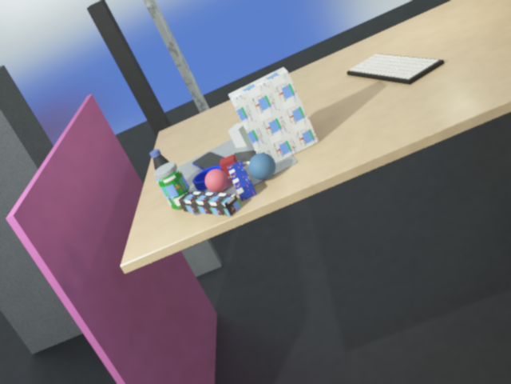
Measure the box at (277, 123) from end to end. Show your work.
Actual span ≈ 22.3 cm
Edges: (256, 80), (292, 153)
Span in pixels = √((292 - 256)² + (153 - 80)²) = 81 px
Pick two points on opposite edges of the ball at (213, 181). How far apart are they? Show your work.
Actual span ≈ 6.0 cm
Edges: (205, 181), (227, 181)
Span in pixels = 227 - 205 = 22 px
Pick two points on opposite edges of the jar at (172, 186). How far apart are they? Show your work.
Actual span ≈ 6.7 cm
Edges: (163, 191), (185, 179)
Span in pixels = √((185 - 163)² + (191 - 179)²) = 25 px
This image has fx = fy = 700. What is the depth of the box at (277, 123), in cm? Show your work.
Distance = focal length × actual span / span in pixels = 700 × 22.3 / 81 = 192.7 cm
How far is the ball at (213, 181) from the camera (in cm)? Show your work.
Distance = focal length × actual span / span in pixels = 700 × 6.0 / 22 = 190.9 cm
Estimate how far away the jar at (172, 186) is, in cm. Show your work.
Distance = focal length × actual span / span in pixels = 700 × 6.7 / 25 = 187.6 cm
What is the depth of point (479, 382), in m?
2.112
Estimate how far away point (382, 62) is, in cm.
222.4
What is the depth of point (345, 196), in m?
3.535
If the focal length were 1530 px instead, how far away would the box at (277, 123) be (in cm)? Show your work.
Distance = focal length × actual span / span in pixels = 1530 × 22.3 / 81 = 421.2 cm
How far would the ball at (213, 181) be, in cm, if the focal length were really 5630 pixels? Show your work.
Distance = focal length × actual span / span in pixels = 5630 × 6.0 / 22 = 1535.5 cm
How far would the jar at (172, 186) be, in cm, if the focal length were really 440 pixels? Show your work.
Distance = focal length × actual span / span in pixels = 440 × 6.7 / 25 = 117.9 cm
